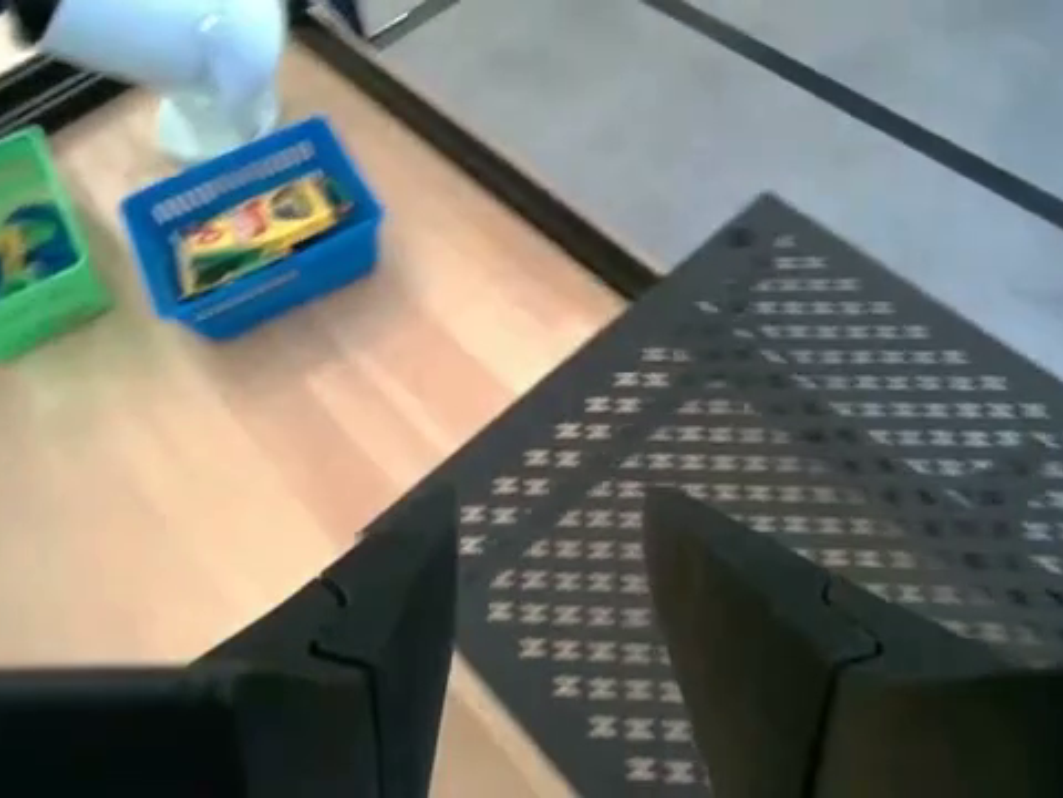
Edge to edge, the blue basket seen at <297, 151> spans 0.154m.
